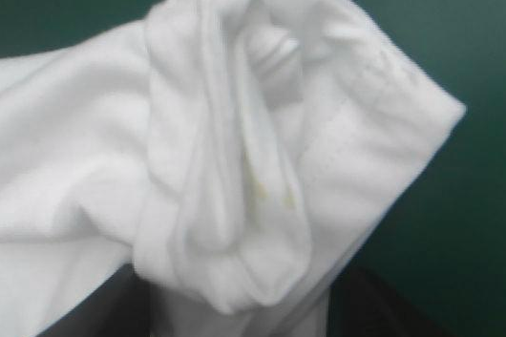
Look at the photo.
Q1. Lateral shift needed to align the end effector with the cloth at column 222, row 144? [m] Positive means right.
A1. -0.005

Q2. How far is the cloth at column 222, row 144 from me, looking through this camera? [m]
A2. 0.090

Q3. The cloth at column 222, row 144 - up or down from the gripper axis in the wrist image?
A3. up

